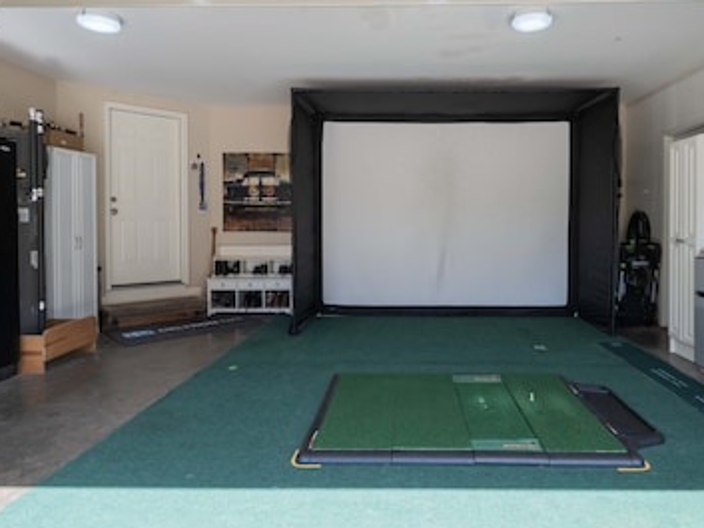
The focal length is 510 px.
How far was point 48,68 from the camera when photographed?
5.92 meters

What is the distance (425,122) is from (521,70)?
170 centimetres

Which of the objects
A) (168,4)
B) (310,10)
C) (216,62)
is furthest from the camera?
(216,62)

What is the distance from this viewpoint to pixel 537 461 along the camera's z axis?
108 inches

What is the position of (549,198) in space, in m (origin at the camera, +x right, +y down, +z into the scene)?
(2.71, -0.90, 6.68)

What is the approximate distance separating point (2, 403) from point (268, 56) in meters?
3.65

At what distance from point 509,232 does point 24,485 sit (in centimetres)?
568

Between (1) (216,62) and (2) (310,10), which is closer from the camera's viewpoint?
(2) (310,10)

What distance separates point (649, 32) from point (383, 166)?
364 centimetres

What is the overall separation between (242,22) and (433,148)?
131 inches

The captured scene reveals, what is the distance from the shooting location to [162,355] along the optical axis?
5287 mm

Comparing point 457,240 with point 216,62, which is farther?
point 457,240

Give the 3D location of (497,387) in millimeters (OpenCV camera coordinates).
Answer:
(1143, 945, 3932)

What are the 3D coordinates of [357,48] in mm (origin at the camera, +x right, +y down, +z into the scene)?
(77, -2075, 4810)

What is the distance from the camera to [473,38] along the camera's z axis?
14.3ft

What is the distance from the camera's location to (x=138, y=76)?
6.08 m

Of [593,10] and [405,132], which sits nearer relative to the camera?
[593,10]

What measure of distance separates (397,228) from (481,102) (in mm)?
1988

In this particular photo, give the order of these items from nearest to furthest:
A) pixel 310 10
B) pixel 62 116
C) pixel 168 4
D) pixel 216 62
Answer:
pixel 168 4, pixel 310 10, pixel 216 62, pixel 62 116

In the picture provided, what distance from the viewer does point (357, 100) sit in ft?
20.9

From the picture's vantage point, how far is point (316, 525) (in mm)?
2313

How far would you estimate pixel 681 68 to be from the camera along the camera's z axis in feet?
16.0

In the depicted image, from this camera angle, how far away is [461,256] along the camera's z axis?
6902 mm
